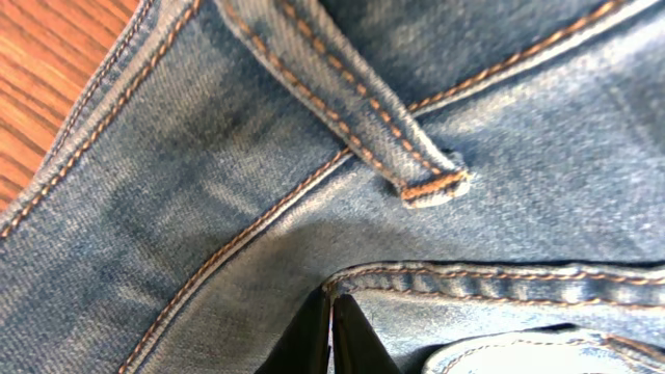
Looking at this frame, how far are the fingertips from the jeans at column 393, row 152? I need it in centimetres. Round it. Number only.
5

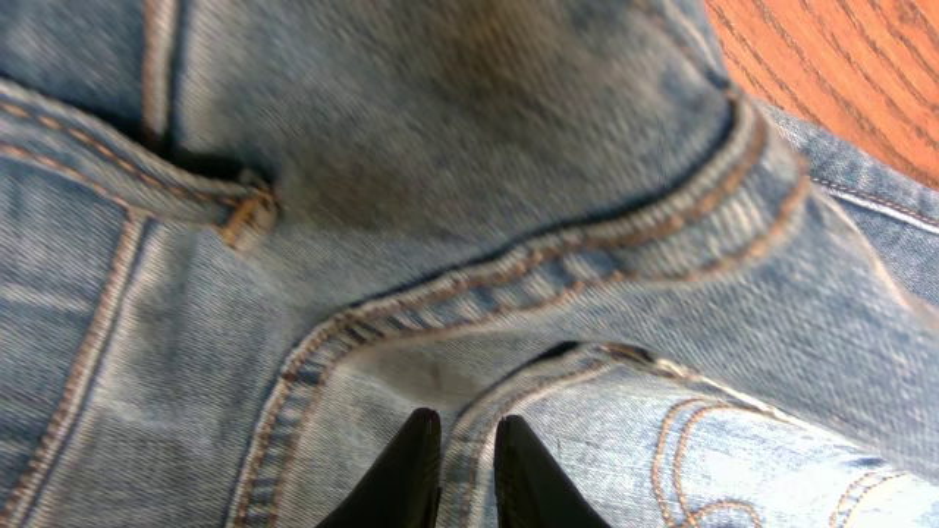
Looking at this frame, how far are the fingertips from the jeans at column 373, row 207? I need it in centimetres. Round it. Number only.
6

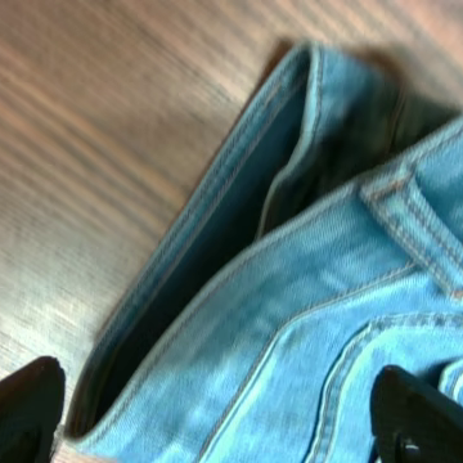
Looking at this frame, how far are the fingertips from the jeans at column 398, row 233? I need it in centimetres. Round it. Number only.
7

